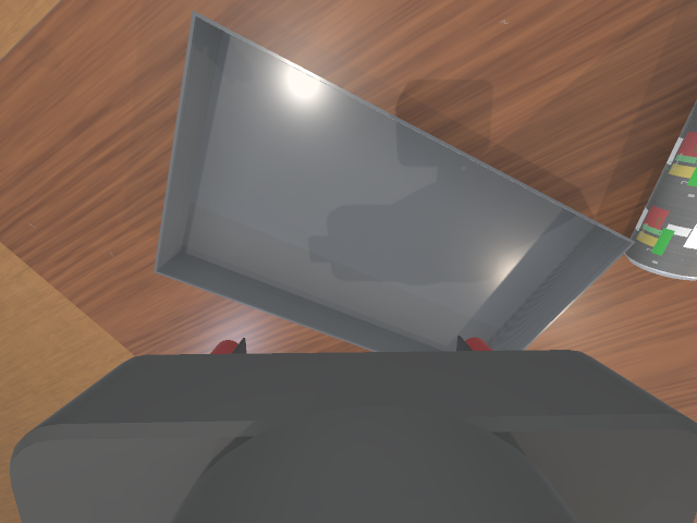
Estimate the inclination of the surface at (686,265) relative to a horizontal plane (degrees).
Approximately 27°.

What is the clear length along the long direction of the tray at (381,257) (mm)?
Approximately 318 millimeters.

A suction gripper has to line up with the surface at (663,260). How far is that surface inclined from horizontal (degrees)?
Approximately 53°.

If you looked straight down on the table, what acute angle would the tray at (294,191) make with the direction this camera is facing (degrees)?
Approximately 69°.

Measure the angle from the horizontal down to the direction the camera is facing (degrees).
Approximately 62°.

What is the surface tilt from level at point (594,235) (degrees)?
Approximately 89°.

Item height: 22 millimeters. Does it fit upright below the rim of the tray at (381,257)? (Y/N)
Y.

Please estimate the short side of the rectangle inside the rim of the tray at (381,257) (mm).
Approximately 178 millimeters.

